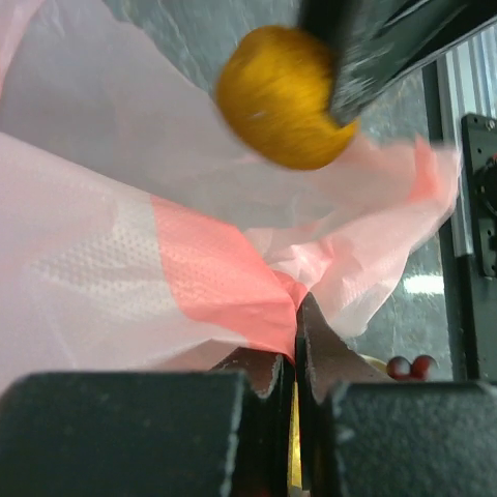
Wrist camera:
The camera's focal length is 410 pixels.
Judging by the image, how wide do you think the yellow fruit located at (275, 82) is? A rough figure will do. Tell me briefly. About 6 cm across.
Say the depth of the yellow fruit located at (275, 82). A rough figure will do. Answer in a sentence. The depth is 15 cm.
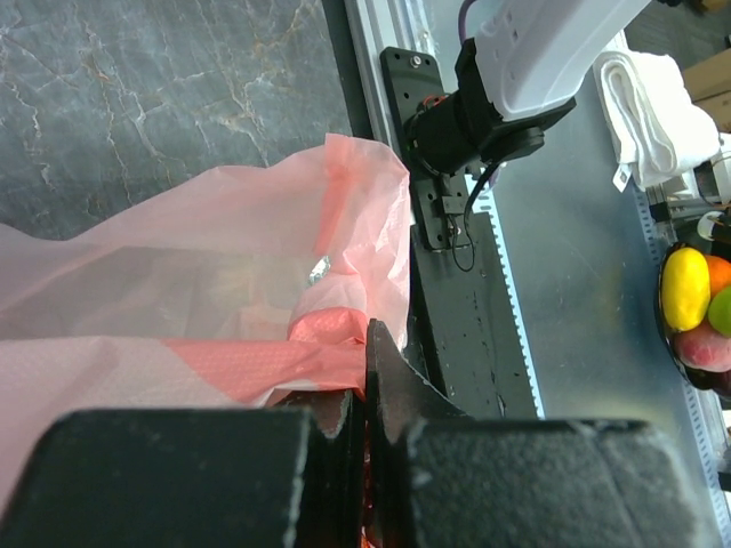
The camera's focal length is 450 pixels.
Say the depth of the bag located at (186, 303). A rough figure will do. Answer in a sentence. The depth is 30 cm.
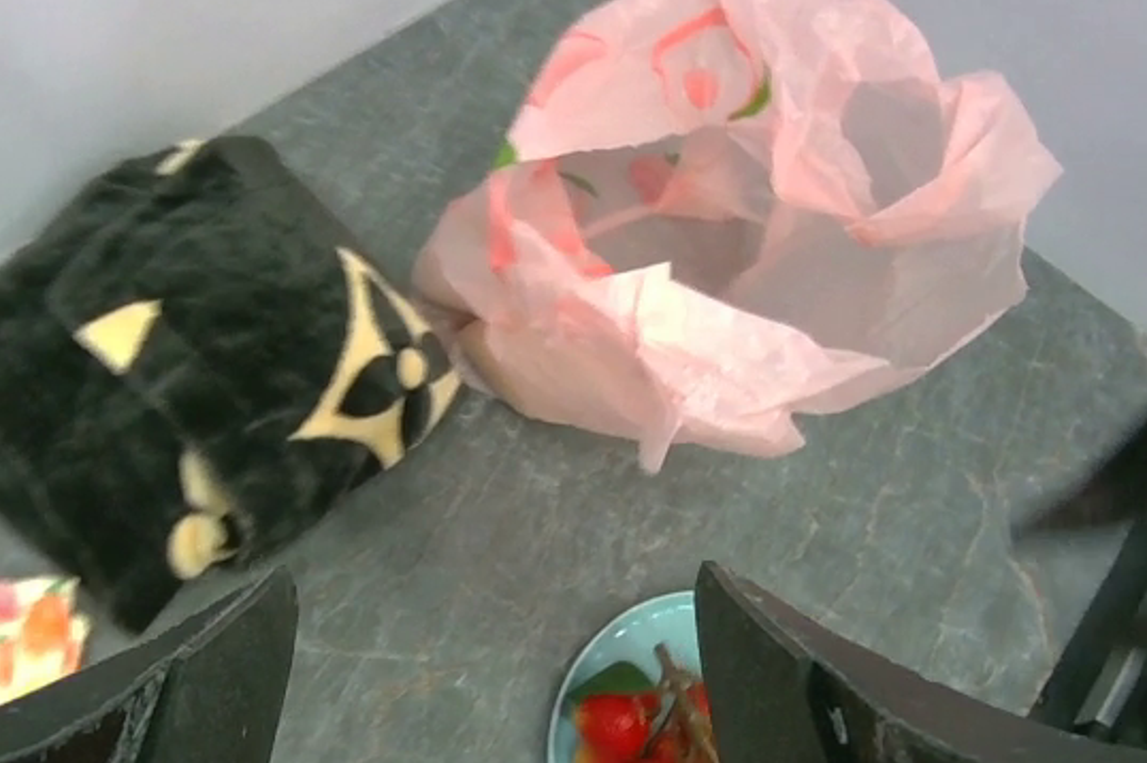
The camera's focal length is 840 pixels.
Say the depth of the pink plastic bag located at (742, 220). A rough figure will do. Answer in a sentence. The depth is 66 cm.
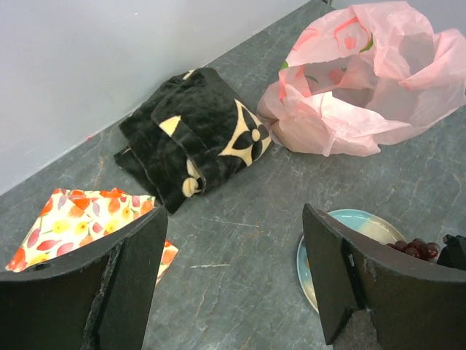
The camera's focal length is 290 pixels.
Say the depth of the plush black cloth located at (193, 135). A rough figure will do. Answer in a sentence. The depth is 54 cm.
